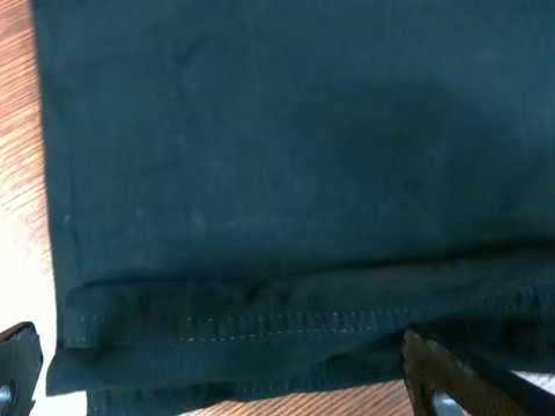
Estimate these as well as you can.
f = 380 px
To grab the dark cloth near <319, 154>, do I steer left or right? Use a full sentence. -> For alignment with the dark cloth near <319, 154>, the direction of travel is right.
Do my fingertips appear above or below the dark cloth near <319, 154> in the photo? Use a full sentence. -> The fingertips appear below the dark cloth near <319, 154> in the photo.
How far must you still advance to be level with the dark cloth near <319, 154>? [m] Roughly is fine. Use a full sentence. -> The forward offset of the dark cloth near <319, 154> from the gripper's fingertips along the tool axis is 0.09 metres.
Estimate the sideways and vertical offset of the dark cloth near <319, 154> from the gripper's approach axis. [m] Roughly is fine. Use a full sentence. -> Aligning the claw with the dark cloth near <319, 154> in the gripper's frame takes 0.04 metres right and 0.02 metres up.
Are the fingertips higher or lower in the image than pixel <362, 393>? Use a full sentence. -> The fingertips are higher in the image.
